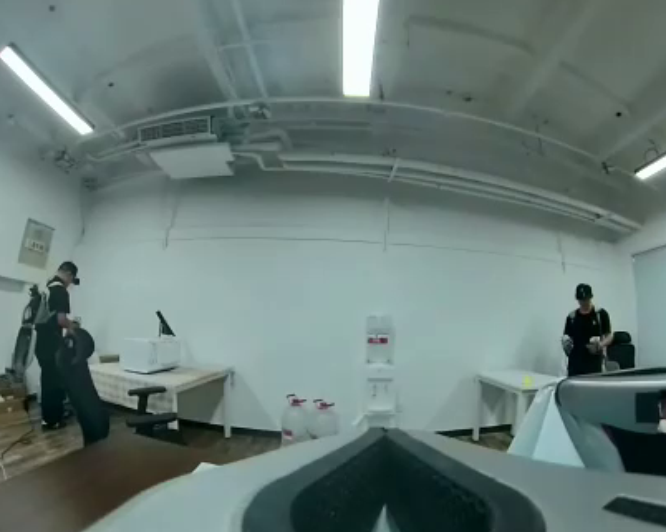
Of the pair the spot at pixel <234, 391> and the spot at pixel <214, 254>, the one farther out is the spot at pixel <214, 254>.
For the spot at pixel <386, 413> versus the spot at pixel <562, 211>, the deeper object is the spot at pixel <562, 211>.
Relative to the camera, the spot at pixel <398, 378> sits at a depth of 7 feet.
The estimated distance from the spot at pixel <443, 312> to the spot at pixel <386, 413> is 4 feet.
